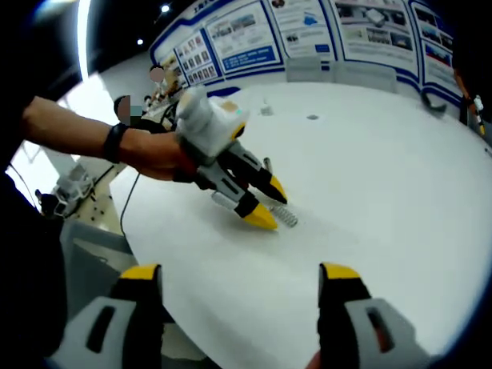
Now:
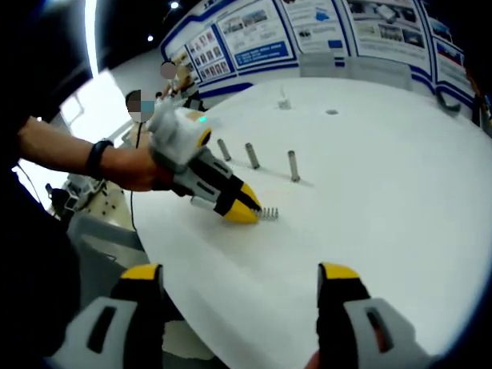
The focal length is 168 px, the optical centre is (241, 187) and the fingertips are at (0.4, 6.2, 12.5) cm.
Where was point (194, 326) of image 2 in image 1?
[186, 328]
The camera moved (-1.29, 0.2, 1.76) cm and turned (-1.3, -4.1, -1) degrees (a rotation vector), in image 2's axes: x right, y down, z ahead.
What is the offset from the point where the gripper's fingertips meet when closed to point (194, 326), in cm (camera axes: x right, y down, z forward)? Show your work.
Match in image 1: (186, 328)
Lens distortion: too large to triangulate
Estimated depth ≈ 15.7 cm
Right of the camera ≈ -6.0 cm
Down from the camera ≈ 18.1 cm
Offset = (right, down, depth) - fingertips = (-6.0, 18.1, 15.7) - (0.4, 6.2, 12.5) = (-6.4, 11.9, 3.2) cm
Between the fingers? no
